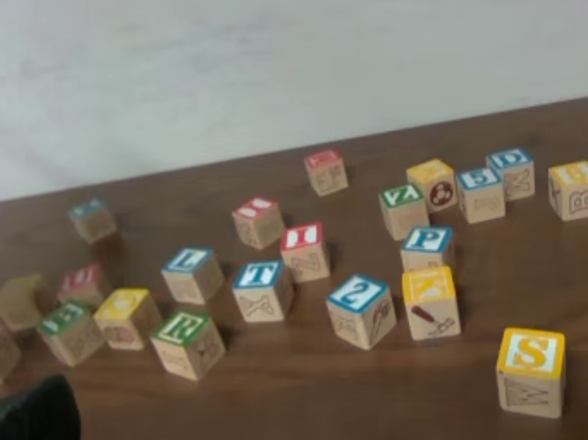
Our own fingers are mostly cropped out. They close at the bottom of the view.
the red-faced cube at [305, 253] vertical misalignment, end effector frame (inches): down by 4.7
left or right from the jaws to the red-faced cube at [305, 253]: left
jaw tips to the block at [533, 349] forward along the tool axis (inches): 6.1
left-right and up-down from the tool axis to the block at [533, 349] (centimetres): right by 9.0, down by 10.4
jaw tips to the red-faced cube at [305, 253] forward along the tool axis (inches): 11.2
